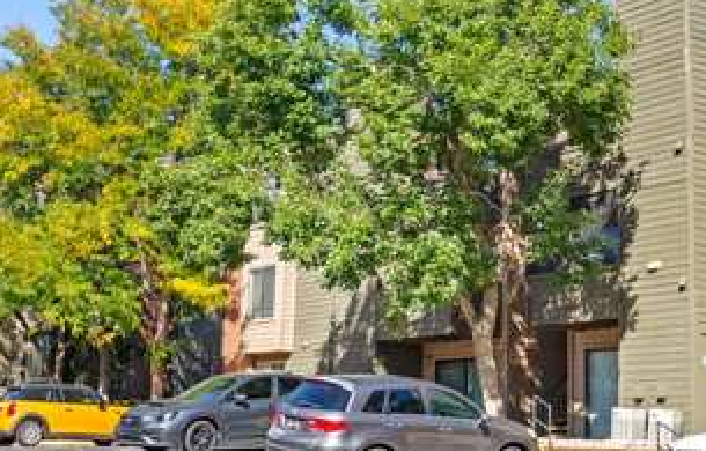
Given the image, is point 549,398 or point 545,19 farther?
point 549,398

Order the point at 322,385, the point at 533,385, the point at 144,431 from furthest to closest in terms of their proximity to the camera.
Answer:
1. the point at 533,385
2. the point at 144,431
3. the point at 322,385

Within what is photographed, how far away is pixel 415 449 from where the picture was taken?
21085 millimetres

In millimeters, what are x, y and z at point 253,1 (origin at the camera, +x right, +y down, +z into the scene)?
(-2023, -4565, 29267)

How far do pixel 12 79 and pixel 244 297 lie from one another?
31.7 feet

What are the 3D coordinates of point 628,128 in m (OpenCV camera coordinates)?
(5.69, -2.01, 29.91)

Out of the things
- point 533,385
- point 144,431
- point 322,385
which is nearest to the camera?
point 322,385

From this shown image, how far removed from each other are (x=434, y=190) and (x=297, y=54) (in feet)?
12.8

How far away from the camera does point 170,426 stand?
26342 mm

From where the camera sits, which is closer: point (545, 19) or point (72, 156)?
point (545, 19)

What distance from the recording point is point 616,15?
2970 centimetres

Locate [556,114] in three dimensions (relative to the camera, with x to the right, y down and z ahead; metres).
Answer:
(3.88, -2.12, 27.54)

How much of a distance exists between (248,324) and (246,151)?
12.8 metres

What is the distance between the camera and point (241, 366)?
42937 millimetres

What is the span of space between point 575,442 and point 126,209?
42.8 feet

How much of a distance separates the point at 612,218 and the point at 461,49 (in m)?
6.19

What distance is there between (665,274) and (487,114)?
5.34 meters

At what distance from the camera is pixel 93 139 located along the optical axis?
35569mm

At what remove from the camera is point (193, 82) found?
34.4 metres

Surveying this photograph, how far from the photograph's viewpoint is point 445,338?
35.4 meters

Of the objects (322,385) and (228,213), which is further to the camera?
(228,213)

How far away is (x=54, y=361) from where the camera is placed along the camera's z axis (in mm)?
50421

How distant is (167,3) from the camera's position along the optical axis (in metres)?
36.4
